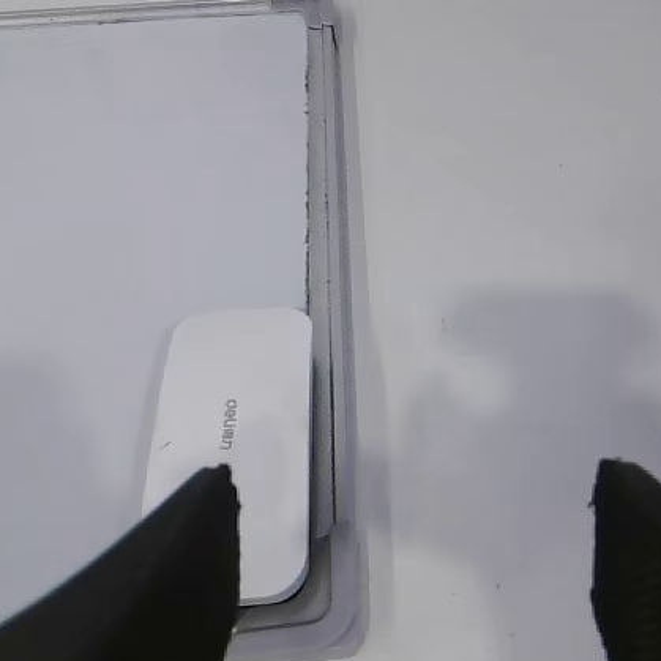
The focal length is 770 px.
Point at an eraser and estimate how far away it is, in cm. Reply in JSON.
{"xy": [232, 450], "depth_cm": 29.8}
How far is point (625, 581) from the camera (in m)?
0.10
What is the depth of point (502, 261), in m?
0.40
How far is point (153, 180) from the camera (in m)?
0.43
